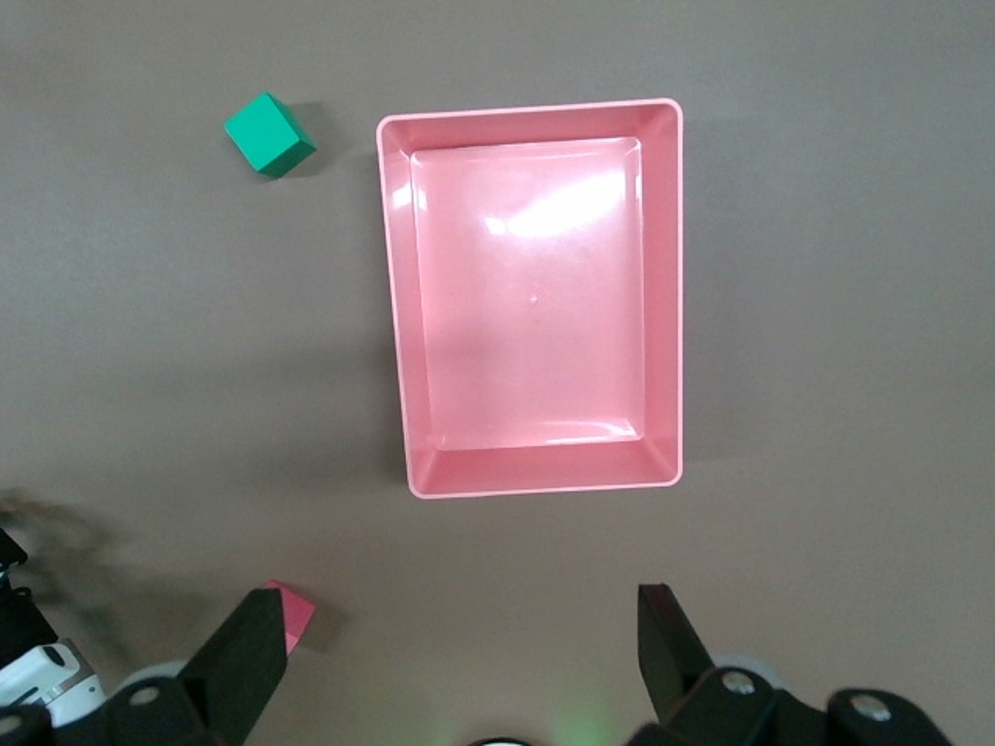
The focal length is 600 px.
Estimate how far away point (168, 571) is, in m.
0.662
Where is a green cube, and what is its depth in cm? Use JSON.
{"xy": [274, 143], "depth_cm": 52.3}
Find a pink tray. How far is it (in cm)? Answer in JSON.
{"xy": [534, 218], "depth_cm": 58.0}
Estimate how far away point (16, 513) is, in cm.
64.9
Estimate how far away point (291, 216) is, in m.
0.581
